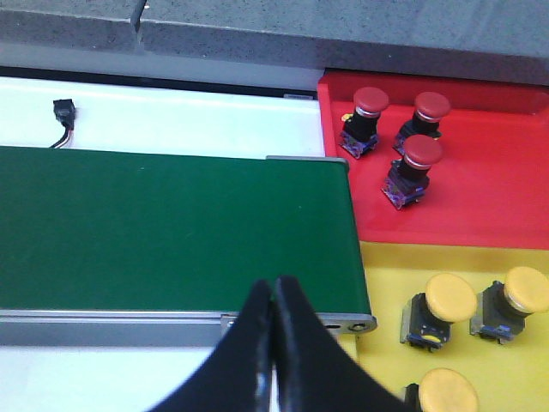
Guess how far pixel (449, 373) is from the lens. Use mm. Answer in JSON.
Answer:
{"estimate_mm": 278}
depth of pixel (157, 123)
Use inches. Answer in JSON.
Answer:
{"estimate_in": 20.0}
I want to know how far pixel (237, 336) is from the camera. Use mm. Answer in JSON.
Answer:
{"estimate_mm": 82}
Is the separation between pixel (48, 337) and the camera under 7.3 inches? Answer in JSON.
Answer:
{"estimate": false}
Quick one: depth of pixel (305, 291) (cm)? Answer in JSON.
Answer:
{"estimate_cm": 31.6}
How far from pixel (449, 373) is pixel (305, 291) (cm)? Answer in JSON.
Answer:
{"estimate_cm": 10.8}
